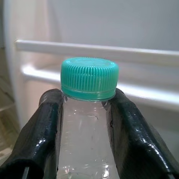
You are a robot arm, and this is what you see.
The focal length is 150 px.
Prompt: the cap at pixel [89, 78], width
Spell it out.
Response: Three centimetres

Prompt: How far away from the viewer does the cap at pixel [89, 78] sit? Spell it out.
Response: Seven centimetres

